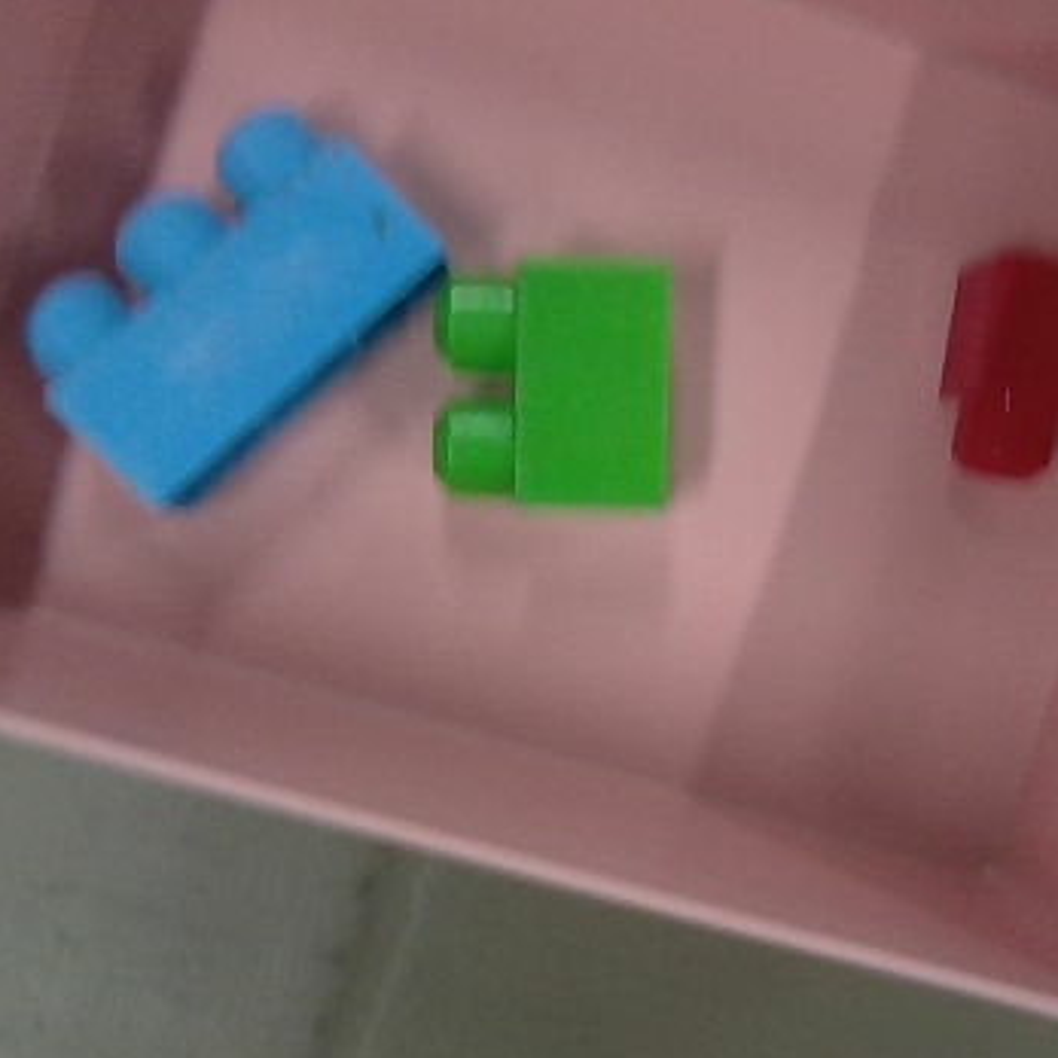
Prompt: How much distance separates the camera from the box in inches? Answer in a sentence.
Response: It's roughly 15.8 inches from the lens.

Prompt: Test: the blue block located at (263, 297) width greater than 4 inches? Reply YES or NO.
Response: NO.

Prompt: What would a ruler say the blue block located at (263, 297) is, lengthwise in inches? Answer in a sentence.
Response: It measures roughly 3.7 inches.

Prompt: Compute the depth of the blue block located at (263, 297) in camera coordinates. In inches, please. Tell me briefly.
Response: Roughly 13.3 inches from the viewpoint.

